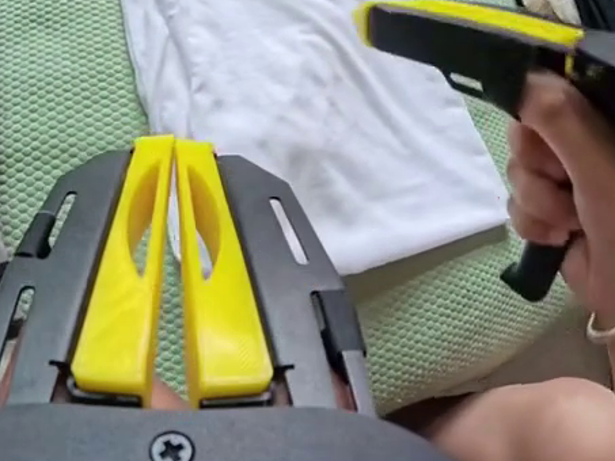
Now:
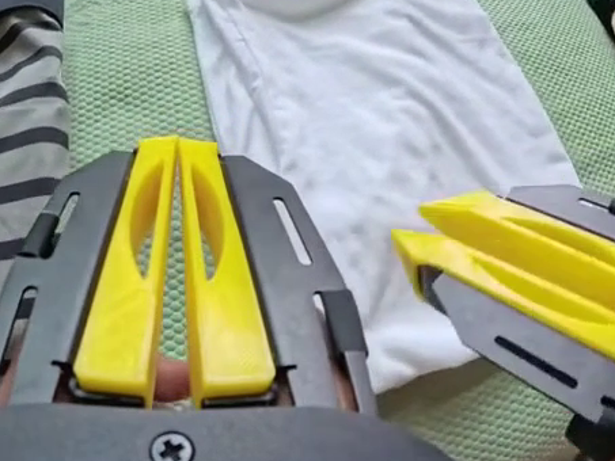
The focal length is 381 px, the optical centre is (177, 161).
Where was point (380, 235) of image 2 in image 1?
[283, 151]
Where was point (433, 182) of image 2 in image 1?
[333, 108]
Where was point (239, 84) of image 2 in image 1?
[157, 13]
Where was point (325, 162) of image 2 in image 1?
[233, 85]
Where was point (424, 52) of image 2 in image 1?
out of view
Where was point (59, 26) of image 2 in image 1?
out of view
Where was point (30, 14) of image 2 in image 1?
out of view
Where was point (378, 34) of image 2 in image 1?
out of view
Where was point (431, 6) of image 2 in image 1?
out of view
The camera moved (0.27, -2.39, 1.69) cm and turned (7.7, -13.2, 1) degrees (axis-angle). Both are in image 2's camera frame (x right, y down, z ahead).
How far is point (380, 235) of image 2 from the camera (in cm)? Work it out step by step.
Same point in image 1: (283, 151)
Lens distortion: too large to triangulate
Depth by eye ~ 26.3 cm
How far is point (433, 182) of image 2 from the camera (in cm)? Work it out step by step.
Same point in image 1: (333, 108)
Lens distortion: too large to triangulate
Depth by eye ~ 27.3 cm
